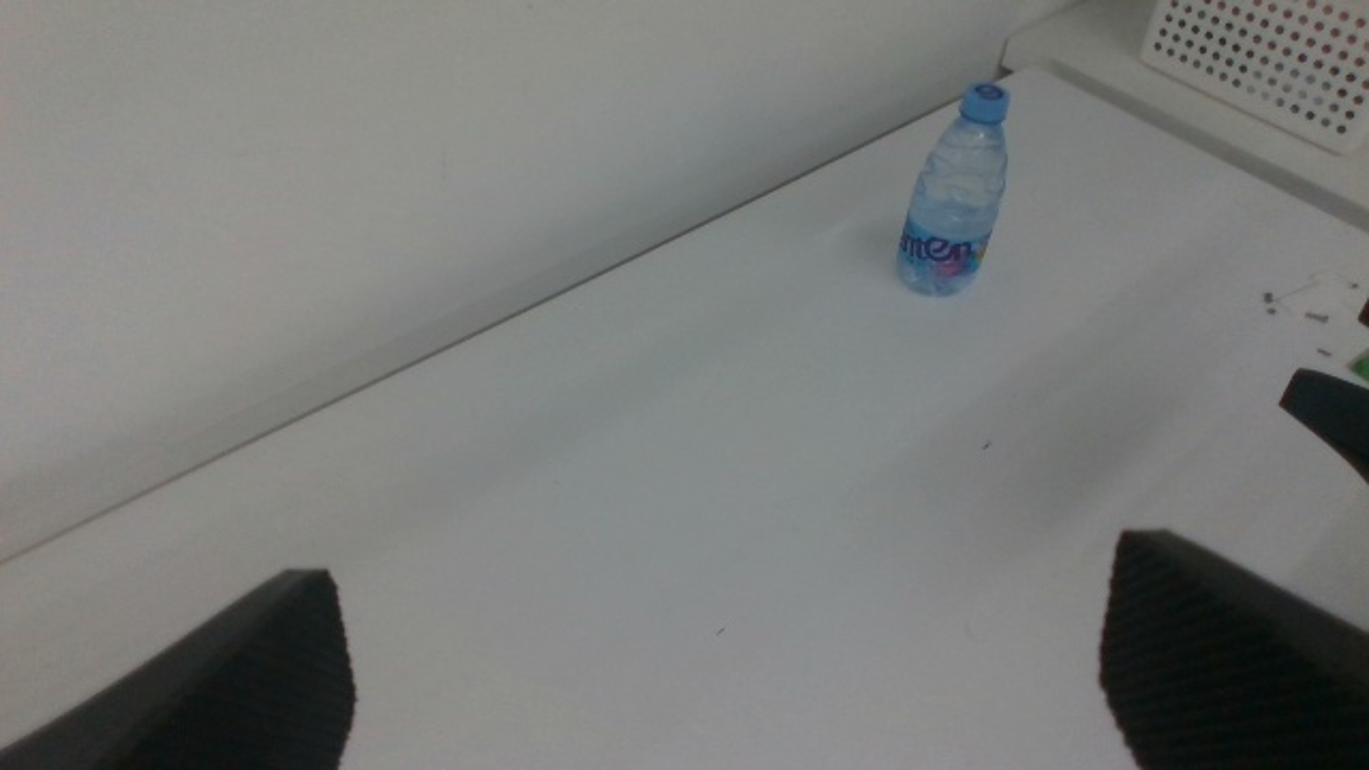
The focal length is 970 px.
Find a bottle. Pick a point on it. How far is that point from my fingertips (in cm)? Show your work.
Where the fingertips would meet: pixel (725, 621), depth ≈ 11.9 cm
Bottle: pixel (952, 193), depth ≈ 68.8 cm
Forward = object depth − fingertip depth = 68.8 − 11.9 = 56.9 cm
Right of the fingertips ≈ 18.0 cm
Down from the fingertips ≈ -16.7 cm
Total distance = √(forward² + right² + down²) = √(56.9² + 18.0² + (-16.7)²) = 62.0 cm
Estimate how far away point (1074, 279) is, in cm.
73.7
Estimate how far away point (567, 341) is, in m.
0.695
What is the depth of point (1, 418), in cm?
55.7
